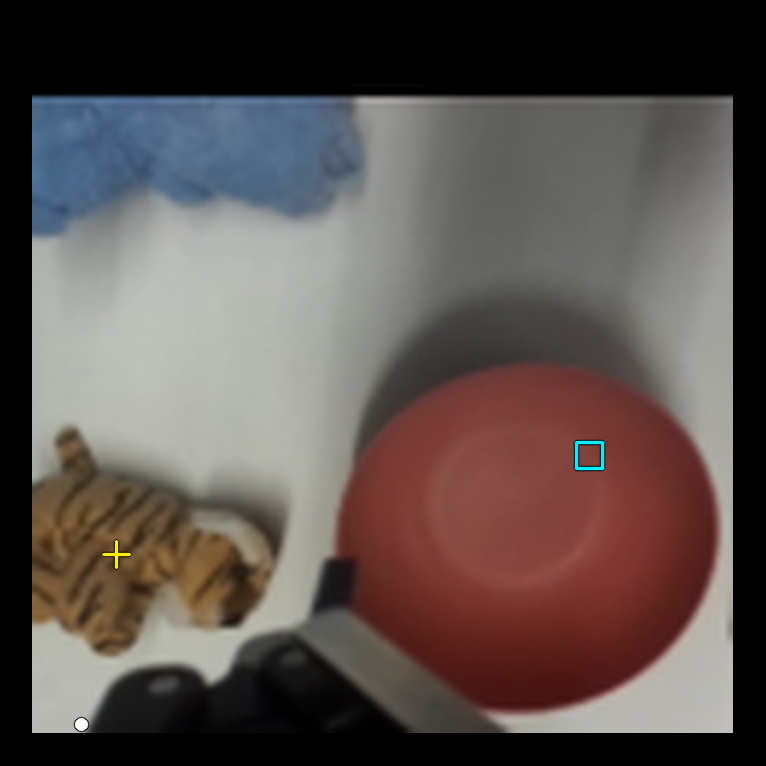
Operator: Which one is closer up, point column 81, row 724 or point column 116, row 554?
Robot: Point column 116, row 554
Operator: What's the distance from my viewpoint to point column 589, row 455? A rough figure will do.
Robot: Roughly 0.35 meters
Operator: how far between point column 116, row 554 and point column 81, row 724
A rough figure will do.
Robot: Roughly 0.16 meters
